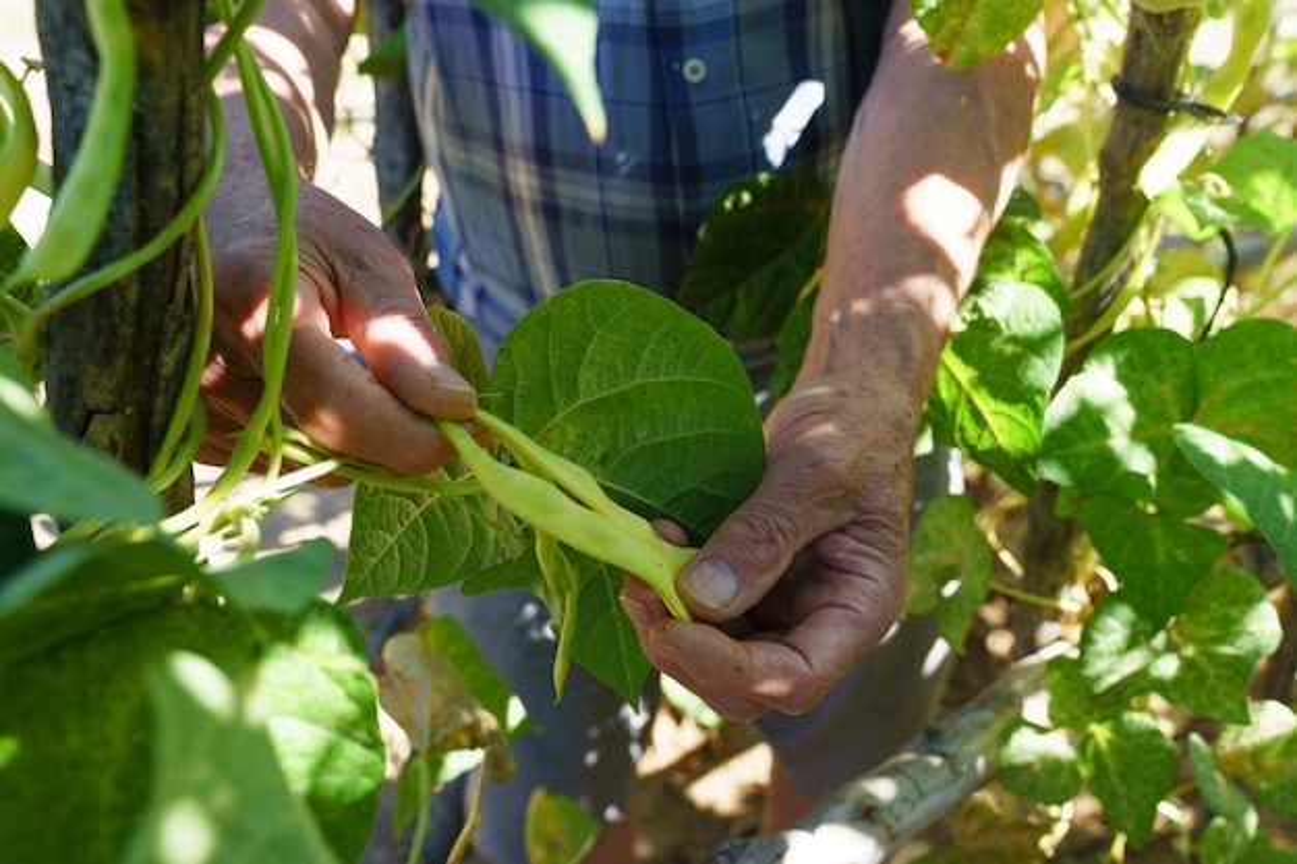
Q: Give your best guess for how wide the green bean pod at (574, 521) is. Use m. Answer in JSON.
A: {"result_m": 0.015}
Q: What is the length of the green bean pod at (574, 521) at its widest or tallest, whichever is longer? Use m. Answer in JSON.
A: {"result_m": 0.115}
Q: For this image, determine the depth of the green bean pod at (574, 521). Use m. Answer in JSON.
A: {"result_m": 0.759}
